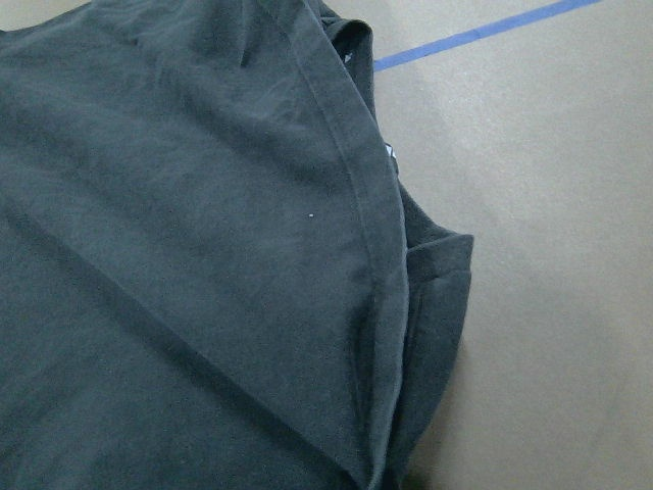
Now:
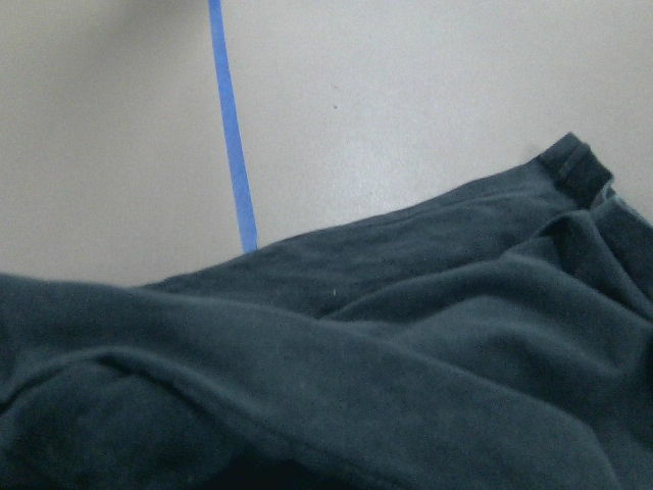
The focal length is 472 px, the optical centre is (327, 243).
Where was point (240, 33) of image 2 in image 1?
out of view
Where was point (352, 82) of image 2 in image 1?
out of view
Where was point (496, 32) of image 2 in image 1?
out of view
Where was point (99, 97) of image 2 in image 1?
out of view
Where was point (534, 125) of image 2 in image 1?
out of view
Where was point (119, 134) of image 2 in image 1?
out of view
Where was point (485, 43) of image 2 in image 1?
out of view
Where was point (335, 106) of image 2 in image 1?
out of view
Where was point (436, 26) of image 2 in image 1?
out of view
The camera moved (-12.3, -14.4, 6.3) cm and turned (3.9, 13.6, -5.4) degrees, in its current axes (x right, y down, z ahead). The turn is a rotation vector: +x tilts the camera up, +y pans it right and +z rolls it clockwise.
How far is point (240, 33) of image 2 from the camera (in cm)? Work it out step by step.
Match in image 1: out of view, so can't triangulate
Estimated depth ≈ 37.8 cm
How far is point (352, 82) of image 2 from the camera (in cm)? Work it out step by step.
Match in image 1: out of view, so can't triangulate
Estimated depth ≈ 35.0 cm
